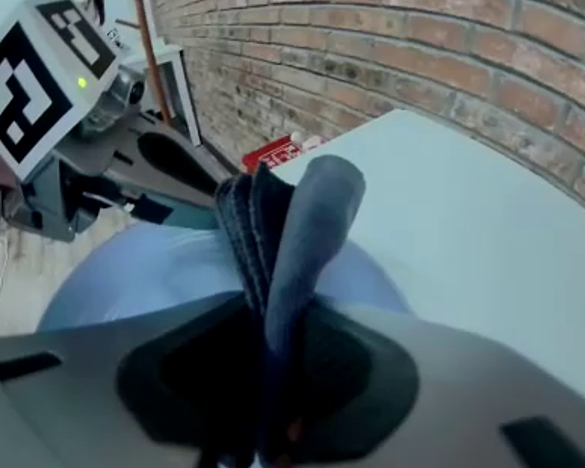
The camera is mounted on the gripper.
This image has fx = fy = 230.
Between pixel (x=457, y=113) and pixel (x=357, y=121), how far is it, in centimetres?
23.2 cm.
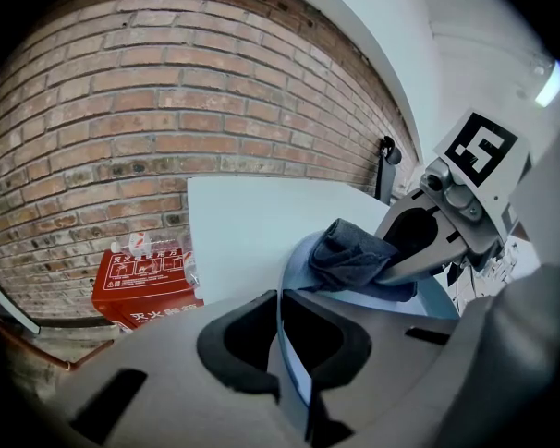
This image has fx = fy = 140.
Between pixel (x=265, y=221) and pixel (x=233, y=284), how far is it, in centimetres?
13.9 cm.
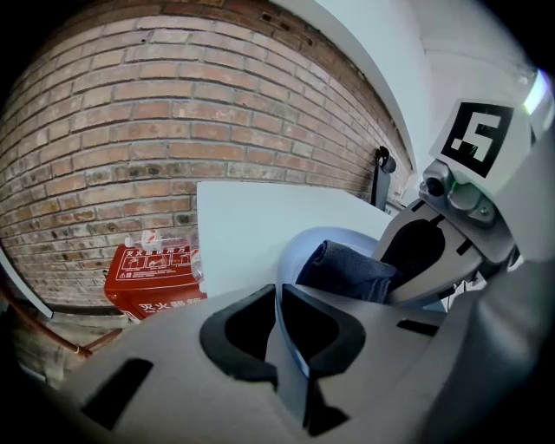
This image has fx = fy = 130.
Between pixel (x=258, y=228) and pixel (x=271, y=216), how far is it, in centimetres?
5.9 cm.
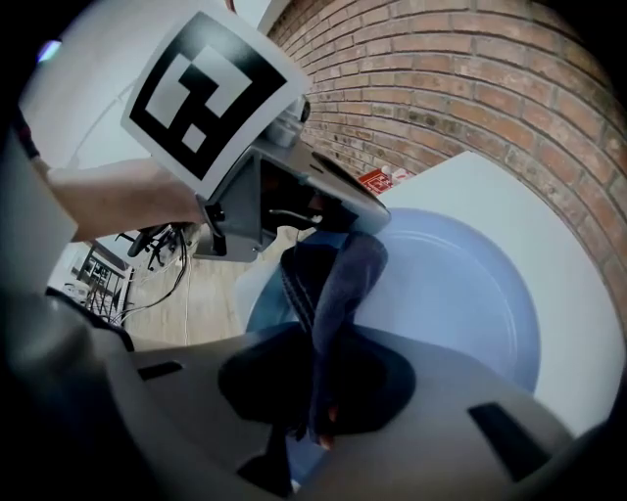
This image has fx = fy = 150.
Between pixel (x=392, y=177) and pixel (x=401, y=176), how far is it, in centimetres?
3.4 cm.
